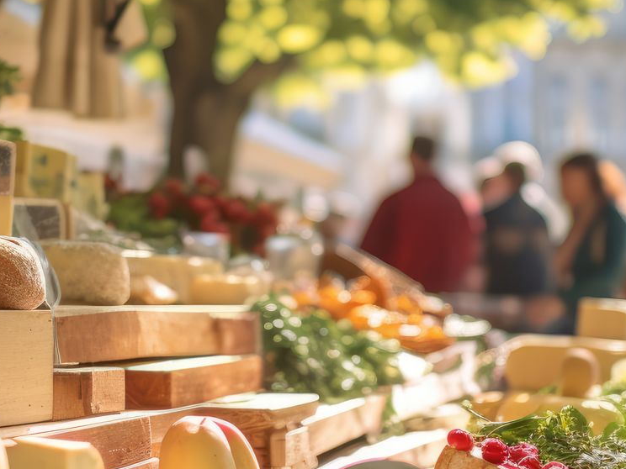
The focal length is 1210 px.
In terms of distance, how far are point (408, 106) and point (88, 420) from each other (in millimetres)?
37446

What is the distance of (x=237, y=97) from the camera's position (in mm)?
8937

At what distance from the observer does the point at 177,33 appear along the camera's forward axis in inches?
344

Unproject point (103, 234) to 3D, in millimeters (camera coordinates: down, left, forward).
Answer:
(1, 696, 4027)

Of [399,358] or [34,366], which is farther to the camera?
[399,358]

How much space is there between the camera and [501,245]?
7.91 m

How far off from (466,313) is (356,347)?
339 centimetres

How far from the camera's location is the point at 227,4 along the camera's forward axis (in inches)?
335

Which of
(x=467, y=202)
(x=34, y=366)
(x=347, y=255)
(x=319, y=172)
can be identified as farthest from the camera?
(x=319, y=172)

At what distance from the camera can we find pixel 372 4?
8.07 meters

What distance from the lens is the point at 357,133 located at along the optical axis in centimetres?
3888

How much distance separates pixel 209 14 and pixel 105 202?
3.87m

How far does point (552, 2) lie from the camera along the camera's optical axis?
8545 millimetres

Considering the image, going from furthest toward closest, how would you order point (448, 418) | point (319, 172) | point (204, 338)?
point (319, 172), point (448, 418), point (204, 338)

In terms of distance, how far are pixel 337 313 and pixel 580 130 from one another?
121 feet

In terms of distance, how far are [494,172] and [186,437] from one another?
687 cm

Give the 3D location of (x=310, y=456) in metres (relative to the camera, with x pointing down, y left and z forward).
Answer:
(0.57, 0.01, 3.09)

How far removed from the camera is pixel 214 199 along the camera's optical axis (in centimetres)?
573

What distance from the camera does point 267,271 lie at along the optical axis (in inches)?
188

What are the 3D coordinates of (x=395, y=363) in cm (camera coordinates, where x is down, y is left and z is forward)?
(46, -29, 434)

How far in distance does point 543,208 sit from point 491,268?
2.21 metres

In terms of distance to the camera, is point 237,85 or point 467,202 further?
point 467,202

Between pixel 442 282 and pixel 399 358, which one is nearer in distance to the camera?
pixel 399 358
